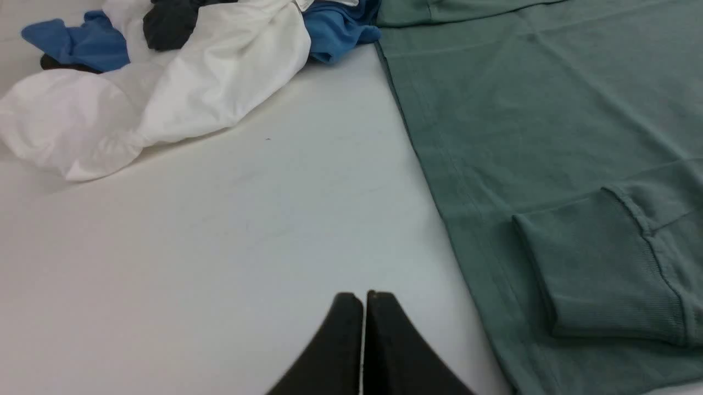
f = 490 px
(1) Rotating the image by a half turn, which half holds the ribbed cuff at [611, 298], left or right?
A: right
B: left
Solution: B
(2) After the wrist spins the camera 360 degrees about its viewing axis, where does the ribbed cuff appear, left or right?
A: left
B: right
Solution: B
